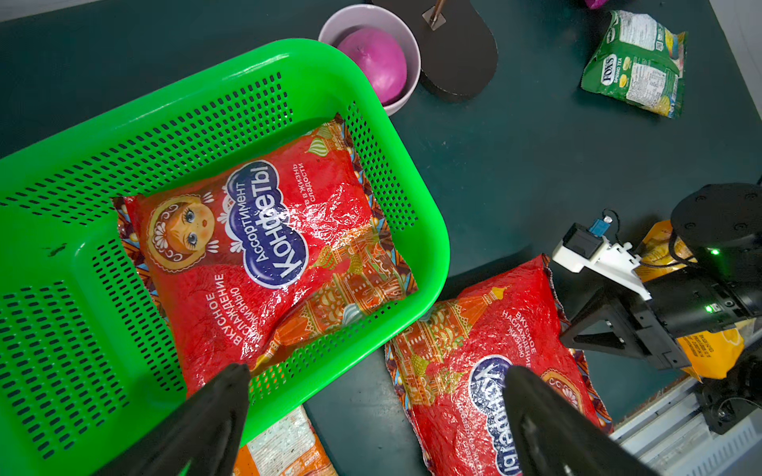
Along the approach vector, what's the offset from the TCP to the green basket at (91, 379) in cm? Format: JSON

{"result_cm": 10.1}

Along the approach vector, what's the offset from the TCP to the red candy bag at (266, 240) in cm? Format: JSON

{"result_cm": 15.9}

Along the approach vector, what's the offset from the TCP to the pink ball at (371, 47) in cm? Format: JSON

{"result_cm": 26.4}

how far up or down should you move the gripper, in its own frame, to line up on the pink ball at (371, 47) in cm? Format: JSON Count up as positive.

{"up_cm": 12.2}

